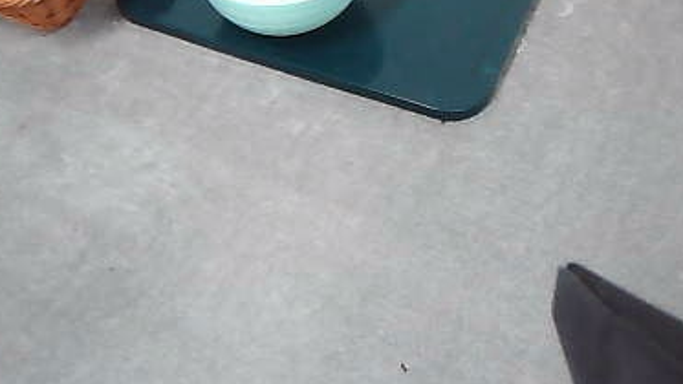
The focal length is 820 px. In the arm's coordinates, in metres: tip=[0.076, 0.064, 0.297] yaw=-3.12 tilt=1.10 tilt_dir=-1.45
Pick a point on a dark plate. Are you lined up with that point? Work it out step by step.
Dark plate: pixel (456, 15)
Spot straight below the gripper: below the image
Error right in the image ≈ 0.081 m
Error up in the image ≈ 0.332 m
Image right, in the arm's axes = (cos(yaw), sin(yaw)) = (cos(-3.12), sin(-3.12)) = (-1.000, -0.022)
Image up, in the arm's axes = (-sin(yaw), cos(yaw)) = (0.022, -1.000)
Move = error right × image right + error up × image up = 0.081 × (-1.000, -0.022) + 0.332 × (0.022, -1.000) = (-0.074, -0.334) m
Target = tip + move = (0.076, 0.064) + (-0.074, -0.334) = (0.002, -0.270) m
Length of the move = √((-0.074)² + (-0.334)²) = 0.342 m
Lined up (within 0.02 m)? 0.342 ≥ 0.02, so no
